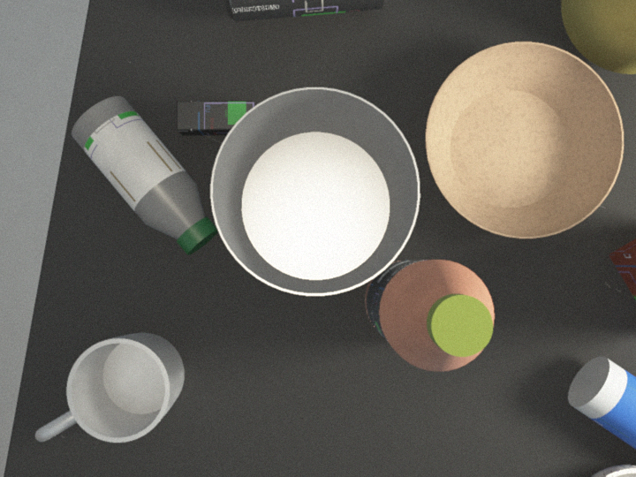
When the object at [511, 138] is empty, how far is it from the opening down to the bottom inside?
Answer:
0.04 m.
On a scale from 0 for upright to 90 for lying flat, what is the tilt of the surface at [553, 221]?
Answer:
33 degrees.
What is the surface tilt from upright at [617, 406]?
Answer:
76 degrees.
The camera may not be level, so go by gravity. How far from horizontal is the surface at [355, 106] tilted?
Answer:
89 degrees.
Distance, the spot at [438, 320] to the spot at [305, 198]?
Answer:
0.21 m.
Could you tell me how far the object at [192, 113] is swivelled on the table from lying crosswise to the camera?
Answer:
0 degrees.
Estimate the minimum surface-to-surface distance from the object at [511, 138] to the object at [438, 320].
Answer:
0.04 m.
